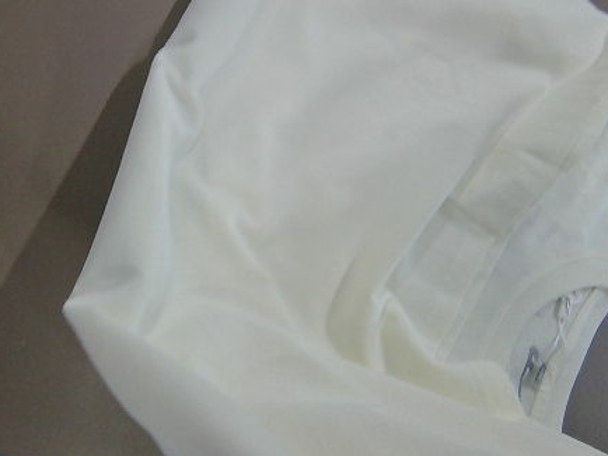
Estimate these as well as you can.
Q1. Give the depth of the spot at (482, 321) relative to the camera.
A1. Approximately 41.5 cm

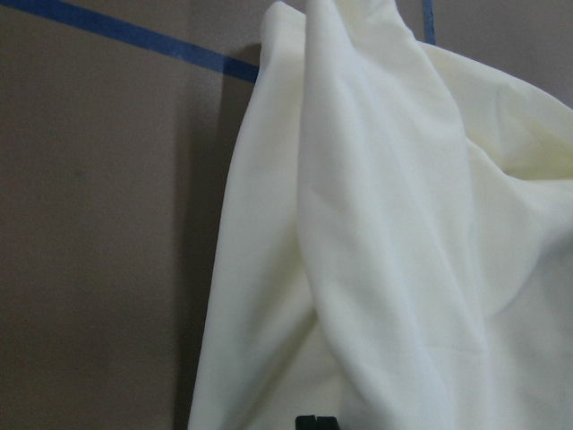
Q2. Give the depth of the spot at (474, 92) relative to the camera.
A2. Approximately 26.5 cm

